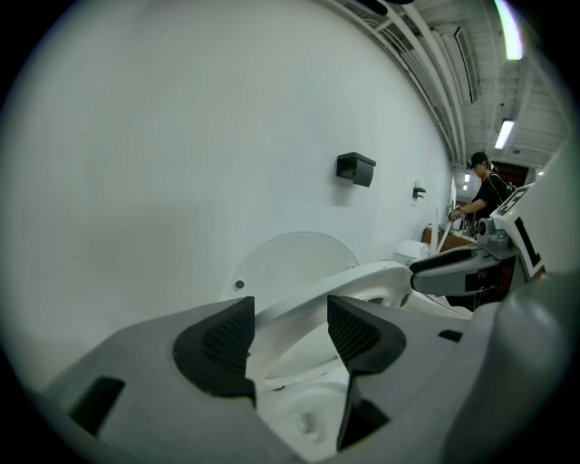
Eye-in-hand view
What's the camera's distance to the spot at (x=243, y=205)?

Roughly 46.5 centimeters.

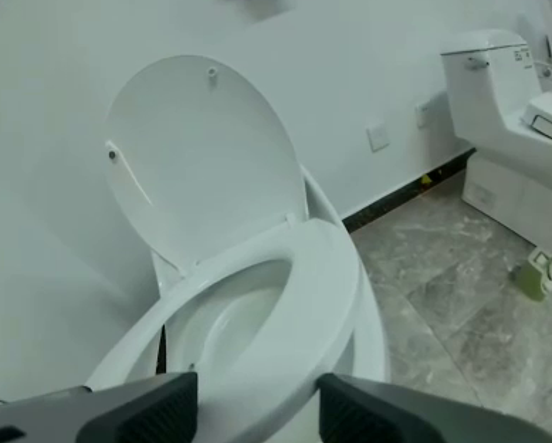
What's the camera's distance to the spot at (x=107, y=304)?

Roughly 70.3 centimeters.

